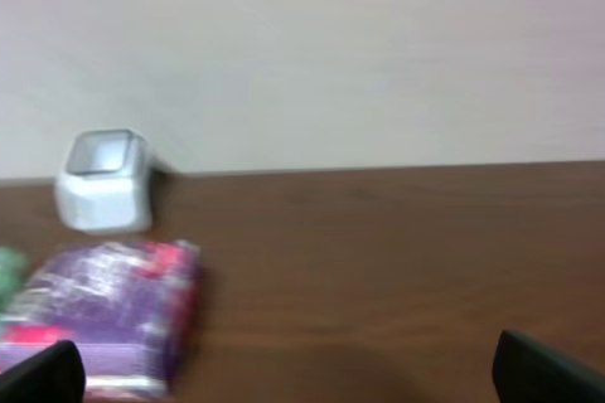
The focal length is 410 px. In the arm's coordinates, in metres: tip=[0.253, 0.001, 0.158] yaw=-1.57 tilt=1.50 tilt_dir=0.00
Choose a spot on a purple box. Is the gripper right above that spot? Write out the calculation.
Purple box: at (105, 296)
Spot straight below the gripper: below the image
Error right in the image ≈ -0.128 m
Error up in the image ≈ 0.161 m
Image right, in the arm's axes = (cos(yaw), sin(yaw)) = (cos(-1.57), sin(-1.57)) = (0.001, -1.000)
Image up, in the arm's axes = (-sin(yaw), cos(yaw)) = (1.000, 0.001)
Move = error right × image right + error up × image up = -0.128 × (0.001, -1.000) + 0.161 × (1.000, 0.001) = (0.161, 0.128) m
New position = tip + move = (0.253, 0.001) + (0.161, 0.128) = (0.414, 0.129) m
Length of the move = √(0.161² + 0.128²) = 0.206 m
Lined up (within 0.02 m)? 0.206 ≥ 0.02, so no
